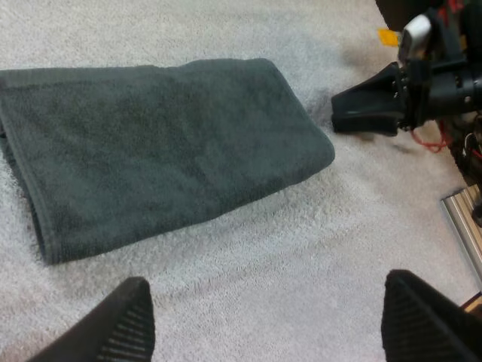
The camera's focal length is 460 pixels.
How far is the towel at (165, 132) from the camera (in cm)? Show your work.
Physical size ≈ 14.9 cm
Edge pixels: (145, 66), (194, 223)
Apparent size = sqrt((194 - 145)^2 + (223 - 66)^2) = 164 px
Distance = focal length * physical size / apparent size = 460 * 14.9 / 164 = 41.8 cm
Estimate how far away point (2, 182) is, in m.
0.31
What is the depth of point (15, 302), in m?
0.29
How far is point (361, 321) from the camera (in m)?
0.44
